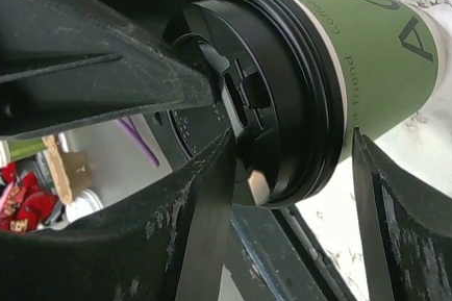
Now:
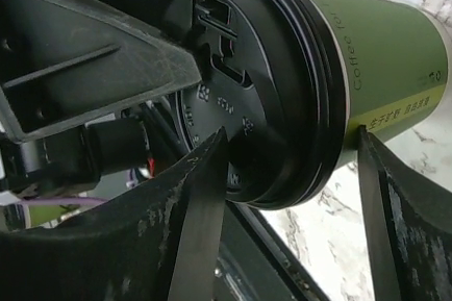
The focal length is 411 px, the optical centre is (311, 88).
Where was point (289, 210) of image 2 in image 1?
hidden
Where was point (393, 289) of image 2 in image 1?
on the gripper
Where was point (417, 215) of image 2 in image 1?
on the gripper
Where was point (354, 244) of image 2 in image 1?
hidden
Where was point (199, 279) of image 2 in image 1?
on the gripper
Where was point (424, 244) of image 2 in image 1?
on the gripper
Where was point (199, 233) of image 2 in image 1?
on the gripper
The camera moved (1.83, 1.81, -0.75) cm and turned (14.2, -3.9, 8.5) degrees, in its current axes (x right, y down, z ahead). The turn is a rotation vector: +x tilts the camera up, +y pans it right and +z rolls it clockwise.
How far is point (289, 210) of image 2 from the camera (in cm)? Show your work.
In image 1: hidden, so can't triangulate
Estimated depth ≈ 32.3 cm
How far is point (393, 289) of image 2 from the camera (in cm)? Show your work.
In image 1: it moves with the camera, so can't triangulate
Estimated depth ≈ 8.2 cm
